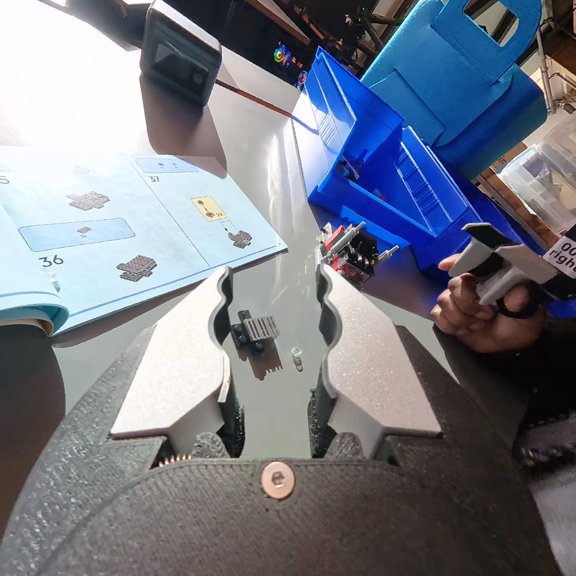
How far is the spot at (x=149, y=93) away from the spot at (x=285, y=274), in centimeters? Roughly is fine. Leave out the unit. 24
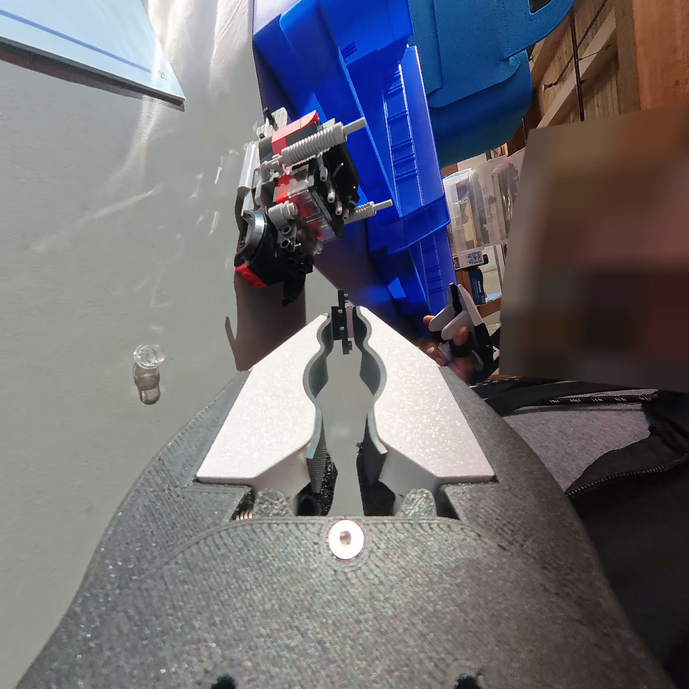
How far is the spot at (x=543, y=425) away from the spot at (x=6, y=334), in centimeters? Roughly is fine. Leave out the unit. 39
